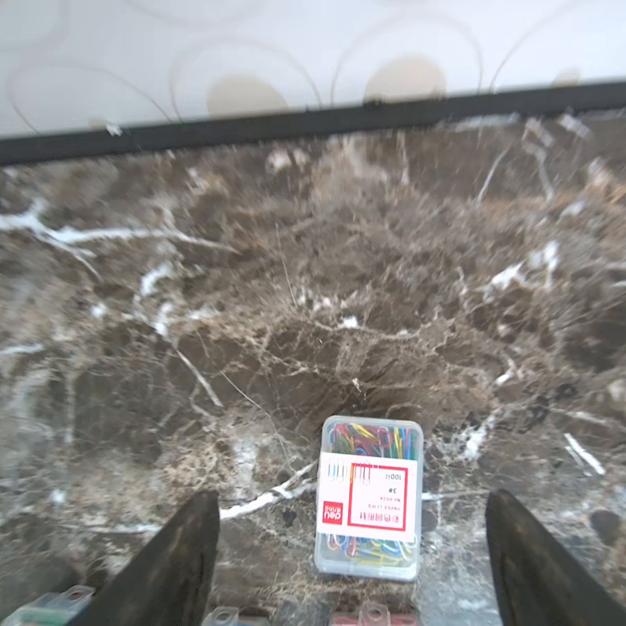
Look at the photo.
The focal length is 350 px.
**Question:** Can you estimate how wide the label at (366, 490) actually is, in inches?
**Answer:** 1.9 inches

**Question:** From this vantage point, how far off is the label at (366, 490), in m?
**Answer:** 0.172 metres

